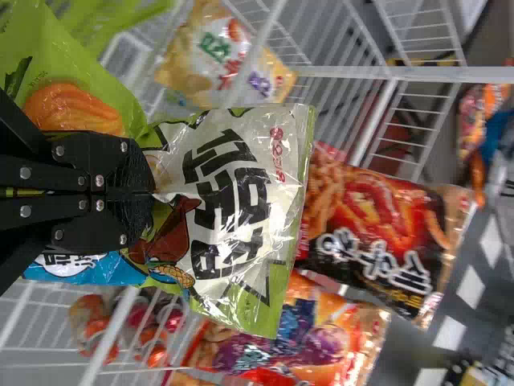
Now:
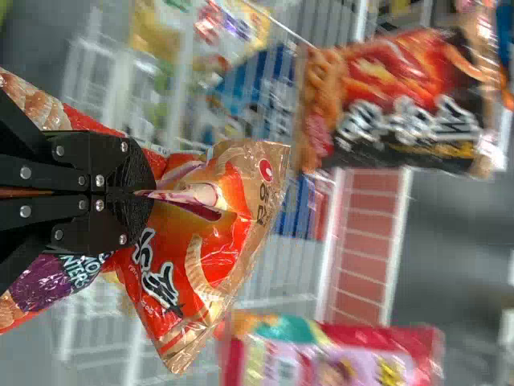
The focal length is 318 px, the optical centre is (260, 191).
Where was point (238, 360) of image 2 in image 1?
out of view
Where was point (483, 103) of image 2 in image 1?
[441, 268]
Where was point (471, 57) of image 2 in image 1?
[445, 227]
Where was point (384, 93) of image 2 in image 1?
[365, 230]
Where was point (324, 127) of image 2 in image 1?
[306, 235]
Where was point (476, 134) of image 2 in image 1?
[428, 292]
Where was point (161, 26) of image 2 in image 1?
[189, 68]
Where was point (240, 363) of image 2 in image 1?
out of view
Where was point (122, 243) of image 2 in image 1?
on the gripper
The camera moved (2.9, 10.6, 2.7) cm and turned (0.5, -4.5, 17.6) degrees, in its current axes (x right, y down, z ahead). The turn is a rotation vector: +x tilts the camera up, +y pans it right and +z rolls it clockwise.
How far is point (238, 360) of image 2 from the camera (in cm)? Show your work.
Same point in image 1: out of view, so can't triangulate
Depth by eye ≈ 33.1 cm
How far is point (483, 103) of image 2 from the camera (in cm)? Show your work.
Same point in image 1: (441, 268)
Lens distortion: small
Corrected for the turn = (441, 268) rotated by (-0.5, 4.5, -17.6) degrees = (492, 210)
Shift in y = 210 - 103 = 107 px
Pixels from centre = 210 - 191 = 19 px
Depth = (focal length · move down - pixels from centre · move ahead) / shift = (318 · 10.6 - 19 · 2.7) / 107 = (3370.8 - 51.3) / 107 = 3319.5 / 107 = 31.0 cm
